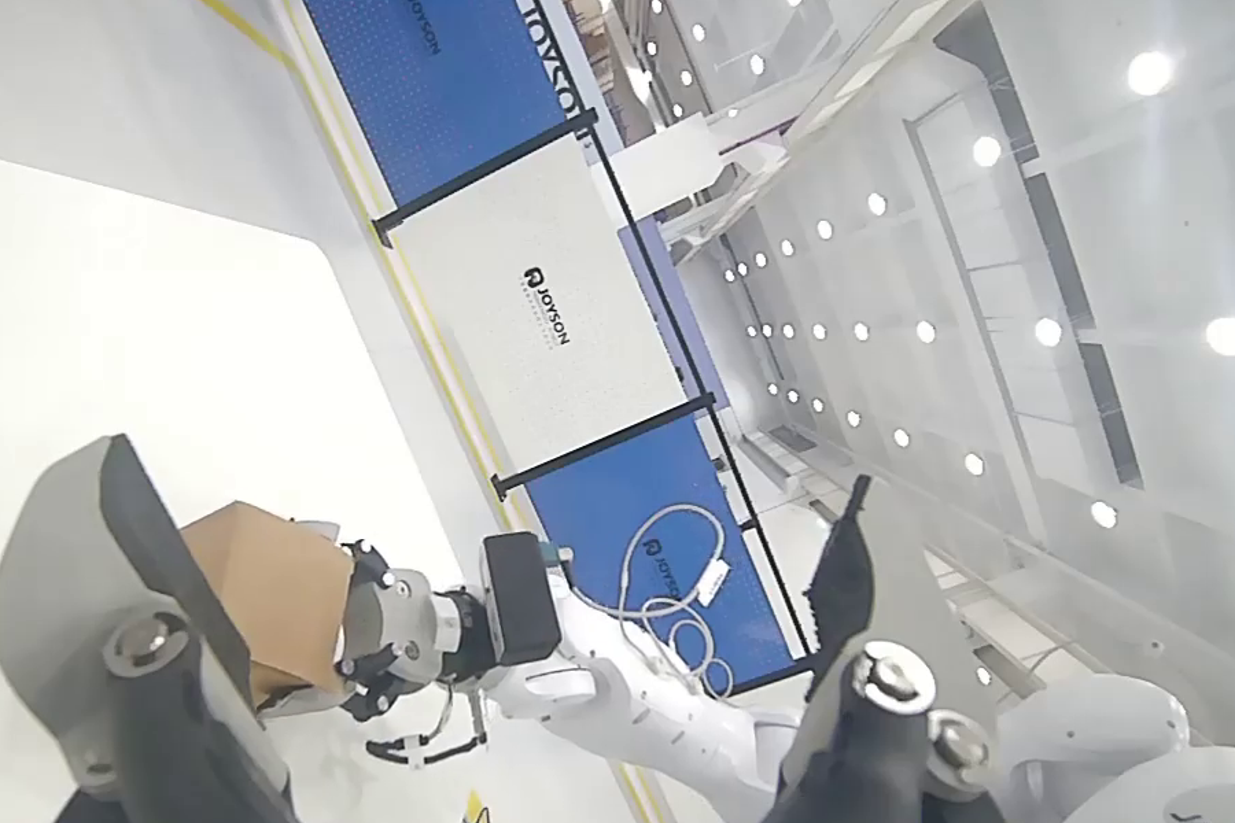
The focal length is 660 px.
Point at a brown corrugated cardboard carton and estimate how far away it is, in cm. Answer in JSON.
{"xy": [280, 579], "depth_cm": 32.6}
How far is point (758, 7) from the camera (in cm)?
543.2
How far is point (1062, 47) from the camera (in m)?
3.492
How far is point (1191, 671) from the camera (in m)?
4.202
